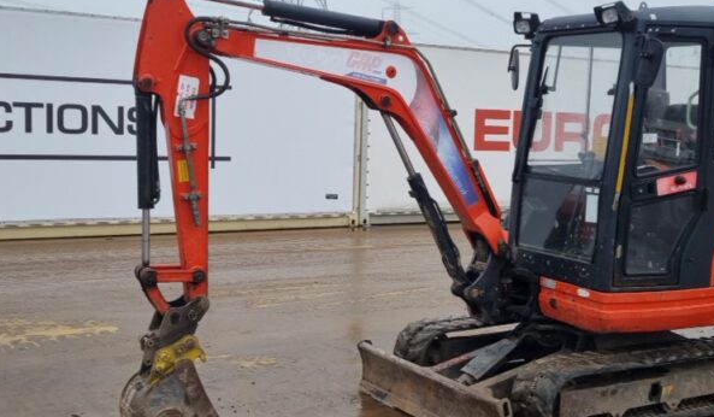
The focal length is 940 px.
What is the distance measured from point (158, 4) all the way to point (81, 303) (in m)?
4.61

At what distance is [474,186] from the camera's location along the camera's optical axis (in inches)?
222

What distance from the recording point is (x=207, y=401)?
16.6 feet

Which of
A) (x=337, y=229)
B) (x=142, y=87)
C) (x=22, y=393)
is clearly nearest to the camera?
(x=142, y=87)

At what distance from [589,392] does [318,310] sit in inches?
148

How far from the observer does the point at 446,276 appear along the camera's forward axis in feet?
34.9

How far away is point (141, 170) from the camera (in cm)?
490

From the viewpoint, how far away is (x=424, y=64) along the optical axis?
5.43 metres

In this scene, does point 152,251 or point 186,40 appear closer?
point 186,40

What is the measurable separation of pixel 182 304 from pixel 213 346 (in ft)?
7.50

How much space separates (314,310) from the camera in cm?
862

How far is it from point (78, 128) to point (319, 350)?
21.3ft

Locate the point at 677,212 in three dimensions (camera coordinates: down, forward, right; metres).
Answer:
(0.02, 5.42, 1.88)

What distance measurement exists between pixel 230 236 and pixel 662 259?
852 cm

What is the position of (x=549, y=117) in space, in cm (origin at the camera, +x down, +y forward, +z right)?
(-56, 569, 118)

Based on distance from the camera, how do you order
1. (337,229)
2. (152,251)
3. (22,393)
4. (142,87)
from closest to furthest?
1. (142,87)
2. (22,393)
3. (152,251)
4. (337,229)

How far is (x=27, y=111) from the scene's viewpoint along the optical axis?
12105 millimetres

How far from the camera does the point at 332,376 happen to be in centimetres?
651

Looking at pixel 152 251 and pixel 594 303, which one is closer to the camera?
pixel 594 303

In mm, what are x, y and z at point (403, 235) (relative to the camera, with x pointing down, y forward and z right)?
(402, 13863, 697)

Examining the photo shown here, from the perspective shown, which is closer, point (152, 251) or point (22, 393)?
point (22, 393)

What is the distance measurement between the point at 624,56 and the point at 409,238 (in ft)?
28.0

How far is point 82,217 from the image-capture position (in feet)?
41.2
